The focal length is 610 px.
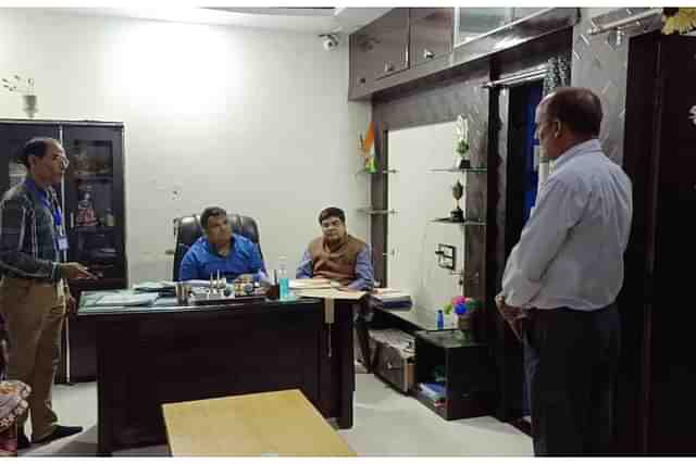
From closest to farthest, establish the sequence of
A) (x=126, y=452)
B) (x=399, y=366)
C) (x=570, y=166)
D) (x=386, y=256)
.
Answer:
1. (x=570, y=166)
2. (x=126, y=452)
3. (x=399, y=366)
4. (x=386, y=256)

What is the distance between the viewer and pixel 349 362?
3.29 m

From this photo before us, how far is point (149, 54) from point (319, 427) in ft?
10.9

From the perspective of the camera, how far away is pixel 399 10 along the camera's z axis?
13.5 ft

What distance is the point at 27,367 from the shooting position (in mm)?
3012

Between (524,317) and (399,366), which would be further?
(399,366)

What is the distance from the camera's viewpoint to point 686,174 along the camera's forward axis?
2.25 metres

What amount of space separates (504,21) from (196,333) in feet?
7.23

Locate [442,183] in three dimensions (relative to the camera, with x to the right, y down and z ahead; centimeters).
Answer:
(61, -32, 394)

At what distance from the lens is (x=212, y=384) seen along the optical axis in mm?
3061

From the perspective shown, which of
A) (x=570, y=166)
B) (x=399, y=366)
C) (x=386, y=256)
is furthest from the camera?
(x=386, y=256)

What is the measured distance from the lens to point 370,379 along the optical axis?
13.5 ft

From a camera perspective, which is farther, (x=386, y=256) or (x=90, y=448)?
(x=386, y=256)

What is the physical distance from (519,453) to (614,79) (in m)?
1.80

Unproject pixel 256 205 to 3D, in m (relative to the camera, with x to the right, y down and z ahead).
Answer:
(-0.73, -0.21, 4.85)

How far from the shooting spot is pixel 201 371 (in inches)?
120

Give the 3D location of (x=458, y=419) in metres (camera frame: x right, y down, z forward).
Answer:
(0.62, 1.05, 3.41)

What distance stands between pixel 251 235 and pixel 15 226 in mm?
1407

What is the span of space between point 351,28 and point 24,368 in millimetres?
3310

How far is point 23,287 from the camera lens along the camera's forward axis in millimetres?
2971

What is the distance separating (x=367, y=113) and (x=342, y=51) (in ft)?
1.76

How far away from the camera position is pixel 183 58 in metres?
4.55

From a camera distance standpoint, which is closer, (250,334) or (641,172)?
(641,172)
